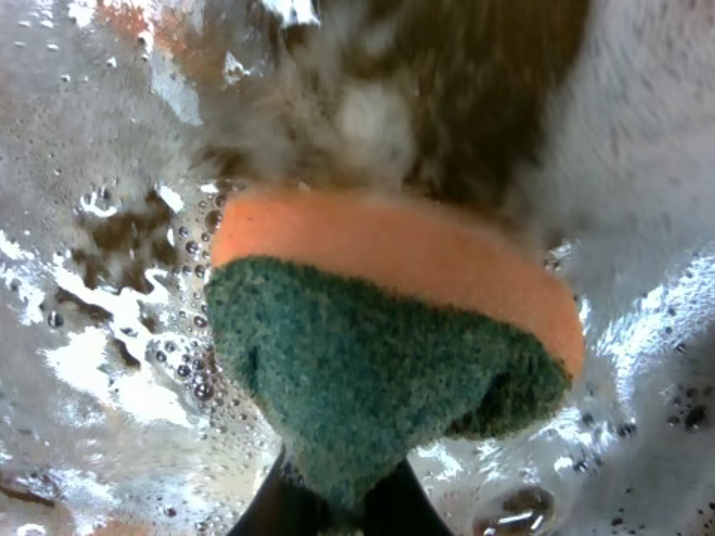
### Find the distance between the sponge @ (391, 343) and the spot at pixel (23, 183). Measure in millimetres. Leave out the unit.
58

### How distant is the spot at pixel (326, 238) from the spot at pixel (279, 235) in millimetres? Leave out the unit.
7

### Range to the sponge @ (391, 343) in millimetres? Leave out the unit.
69

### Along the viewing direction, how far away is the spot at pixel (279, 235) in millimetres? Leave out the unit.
71

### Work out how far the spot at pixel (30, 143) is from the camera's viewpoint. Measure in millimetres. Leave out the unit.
66

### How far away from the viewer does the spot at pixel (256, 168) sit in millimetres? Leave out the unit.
71

